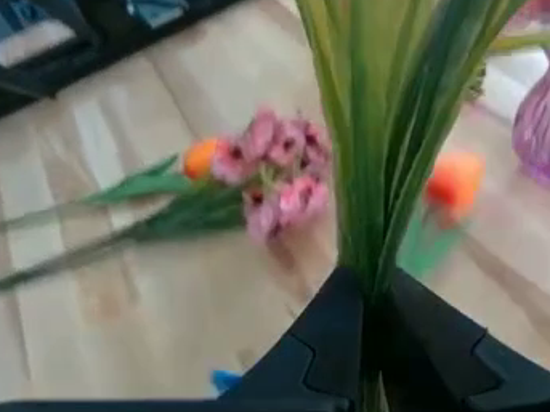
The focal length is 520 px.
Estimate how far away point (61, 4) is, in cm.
36.3
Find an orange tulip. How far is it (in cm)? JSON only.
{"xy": [198, 156], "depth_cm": 42.8}
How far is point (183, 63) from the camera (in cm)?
57.4
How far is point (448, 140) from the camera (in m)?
0.420
